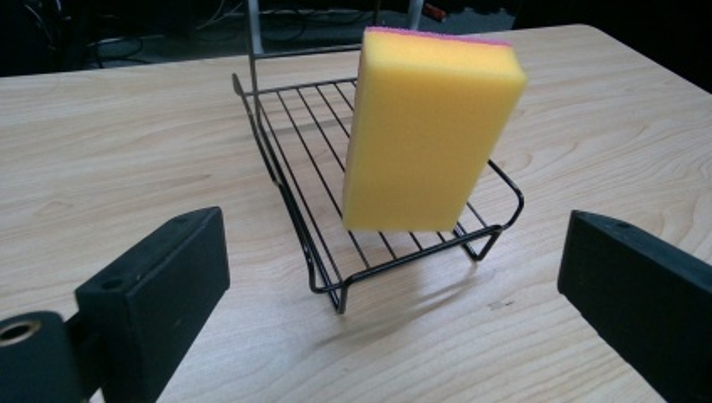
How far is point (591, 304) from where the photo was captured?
82mm

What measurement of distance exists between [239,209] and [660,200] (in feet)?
1.198

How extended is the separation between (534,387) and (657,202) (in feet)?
0.750

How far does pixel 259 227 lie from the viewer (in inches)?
10.12

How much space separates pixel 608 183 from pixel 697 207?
0.078 meters

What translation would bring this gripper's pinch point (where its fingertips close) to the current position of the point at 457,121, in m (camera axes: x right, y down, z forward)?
(0.036, -0.042, 0.052)

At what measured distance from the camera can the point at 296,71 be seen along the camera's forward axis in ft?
1.292

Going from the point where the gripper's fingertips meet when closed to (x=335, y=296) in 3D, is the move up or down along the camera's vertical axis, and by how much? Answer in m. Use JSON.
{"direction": "down", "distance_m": 0.053}

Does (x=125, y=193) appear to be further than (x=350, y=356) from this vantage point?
Yes

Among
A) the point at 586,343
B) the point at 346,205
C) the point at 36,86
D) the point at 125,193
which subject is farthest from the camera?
the point at 36,86

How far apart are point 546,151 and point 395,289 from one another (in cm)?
22.3

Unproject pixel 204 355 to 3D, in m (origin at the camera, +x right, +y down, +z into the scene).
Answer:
(-0.082, 0.085, 0.198)

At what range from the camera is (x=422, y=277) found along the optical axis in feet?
0.805

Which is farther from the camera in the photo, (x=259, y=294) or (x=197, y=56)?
(x=197, y=56)

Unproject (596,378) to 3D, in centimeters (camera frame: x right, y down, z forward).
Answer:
(14.5, 10.6, 21.5)

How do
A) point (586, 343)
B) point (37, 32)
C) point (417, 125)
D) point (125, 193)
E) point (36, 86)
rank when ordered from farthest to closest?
1. point (37, 32)
2. point (36, 86)
3. point (125, 193)
4. point (586, 343)
5. point (417, 125)

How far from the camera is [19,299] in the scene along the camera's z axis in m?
0.206

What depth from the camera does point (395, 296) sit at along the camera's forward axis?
0.235 m

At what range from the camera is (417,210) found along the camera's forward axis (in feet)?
0.685

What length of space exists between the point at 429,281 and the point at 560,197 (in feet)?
0.508

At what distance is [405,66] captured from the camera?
144 mm

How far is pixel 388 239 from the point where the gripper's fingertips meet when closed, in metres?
0.153

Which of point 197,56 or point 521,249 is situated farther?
point 197,56

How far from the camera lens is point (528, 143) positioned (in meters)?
0.357

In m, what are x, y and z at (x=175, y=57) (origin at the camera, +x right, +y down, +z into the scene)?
(-0.782, -0.626, 1.579)

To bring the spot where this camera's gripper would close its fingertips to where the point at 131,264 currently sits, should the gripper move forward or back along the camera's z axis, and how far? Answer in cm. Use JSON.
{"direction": "back", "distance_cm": 4.8}

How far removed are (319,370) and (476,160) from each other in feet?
0.461
